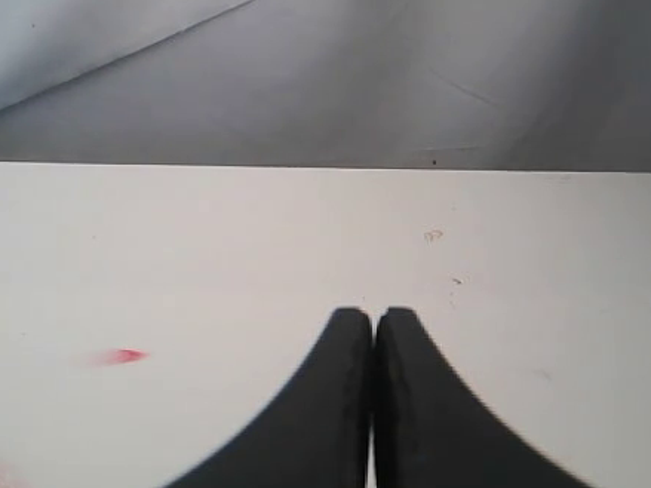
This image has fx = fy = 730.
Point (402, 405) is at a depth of 8.6 centimetres.
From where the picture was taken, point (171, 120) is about 99.9 centimetres away.
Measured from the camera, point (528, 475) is 7.0 centimetres away.
